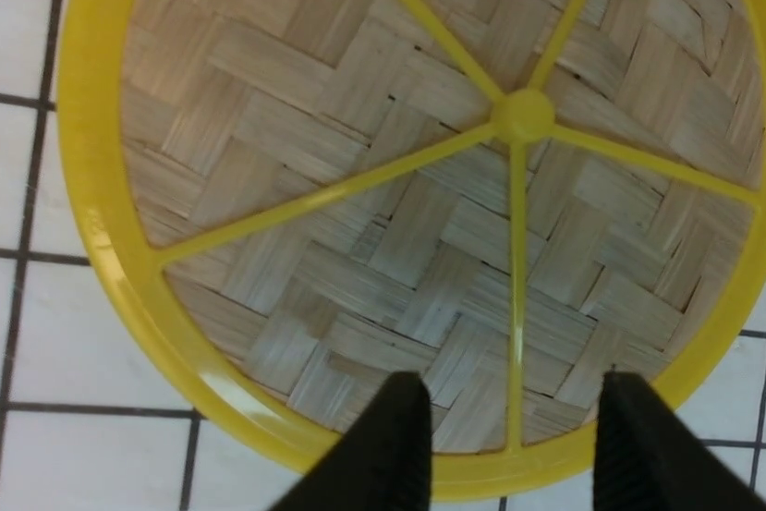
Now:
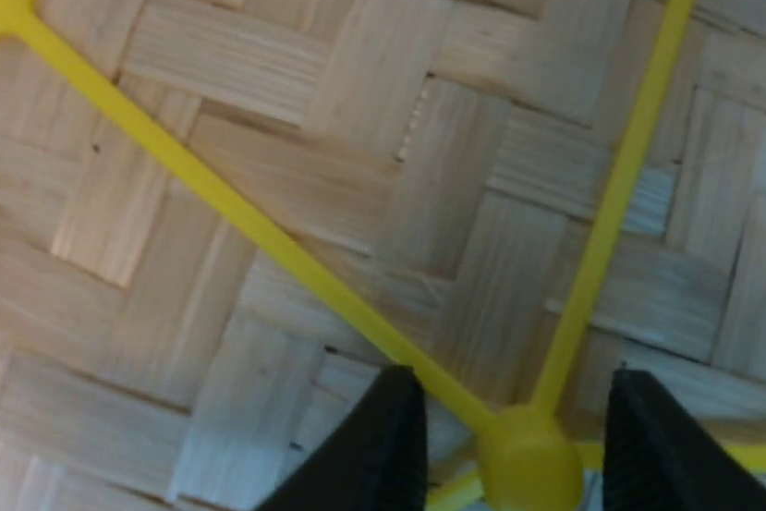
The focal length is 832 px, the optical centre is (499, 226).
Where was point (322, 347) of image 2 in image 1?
[413, 46]
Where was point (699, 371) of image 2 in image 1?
[607, 104]
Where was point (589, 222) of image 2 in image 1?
[561, 10]
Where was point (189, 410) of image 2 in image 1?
[335, 66]
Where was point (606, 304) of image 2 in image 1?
[566, 54]
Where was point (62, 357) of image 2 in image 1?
[262, 24]
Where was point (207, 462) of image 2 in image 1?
[340, 97]
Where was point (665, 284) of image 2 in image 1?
[597, 53]
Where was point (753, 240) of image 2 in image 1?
[643, 44]
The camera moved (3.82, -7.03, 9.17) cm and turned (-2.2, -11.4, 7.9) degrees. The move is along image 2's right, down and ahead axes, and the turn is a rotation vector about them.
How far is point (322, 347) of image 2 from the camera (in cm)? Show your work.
Same point in image 1: (413, 46)
Lens distortion: small
Corrected for the turn = (413, 46) rotated by (2.2, 11.4, -7.9) degrees = (552, 15)
Disparity in y = 15 - 347 = -332 px
Pixels from centre = 15 - 226 = -211 px
Depth = (focal length * move down - pixels from centre * move ahead) / disparity = (832 * (-7.03) - (-211) * 9.17) / (-332) = (-5848.96 - (-1934.87)) / (-332) = -3914.09 / (-332) = 11.8 cm
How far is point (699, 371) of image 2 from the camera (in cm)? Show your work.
Same point in image 1: (607, 104)
Lens distortion: small
Corrected for the turn = (607, 104) rotated by (2.2, 11.4, -7.9) degrees = (762, 39)
Disparity in y = 39 - 371 = -332 px
Pixels from centre = 39 - 226 = -187 px
Depth = (focal length * move down - pixels from centre * move ahead) / disparity = (832 * (-7.03) - (-187) * 9.17) / (-332) = (-5848.96 - (-1714.79)) / (-332) = -4134.17 / (-332) = 12.5 cm
